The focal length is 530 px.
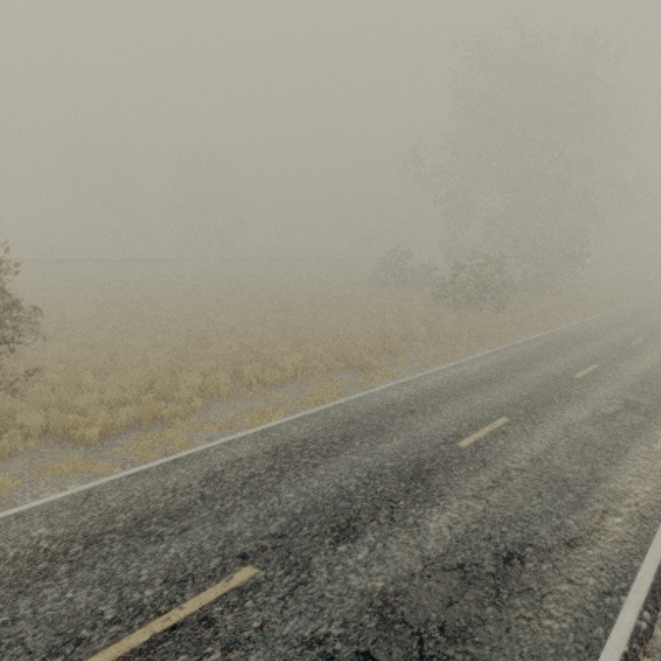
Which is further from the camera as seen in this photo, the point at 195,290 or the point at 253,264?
the point at 253,264

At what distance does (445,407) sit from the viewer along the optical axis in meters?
12.1

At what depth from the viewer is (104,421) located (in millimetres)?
10665

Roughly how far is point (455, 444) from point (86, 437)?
7.02 metres

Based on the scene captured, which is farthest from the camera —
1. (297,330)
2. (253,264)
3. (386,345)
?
(253,264)

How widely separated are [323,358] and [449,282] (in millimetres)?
14687

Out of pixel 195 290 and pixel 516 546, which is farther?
pixel 195 290

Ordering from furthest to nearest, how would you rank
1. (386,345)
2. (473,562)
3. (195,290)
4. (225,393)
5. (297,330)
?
1. (195,290)
2. (297,330)
3. (386,345)
4. (225,393)
5. (473,562)

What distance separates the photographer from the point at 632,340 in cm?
2166

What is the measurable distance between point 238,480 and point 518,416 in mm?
6693

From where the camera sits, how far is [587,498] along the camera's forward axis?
8018 millimetres

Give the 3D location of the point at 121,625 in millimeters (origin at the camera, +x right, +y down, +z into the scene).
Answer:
(-2077, 2962, 5109)

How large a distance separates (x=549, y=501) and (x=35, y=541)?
7264mm

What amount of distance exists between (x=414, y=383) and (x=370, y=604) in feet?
30.5

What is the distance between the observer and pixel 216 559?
244 inches

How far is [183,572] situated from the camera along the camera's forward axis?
5.95 metres

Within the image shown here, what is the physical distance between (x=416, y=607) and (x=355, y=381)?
954 cm

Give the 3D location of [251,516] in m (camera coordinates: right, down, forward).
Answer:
(-1.09, 2.63, 7.20)

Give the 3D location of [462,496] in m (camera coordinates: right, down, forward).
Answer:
(2.08, 2.62, 7.88)

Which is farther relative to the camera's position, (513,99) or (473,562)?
(513,99)
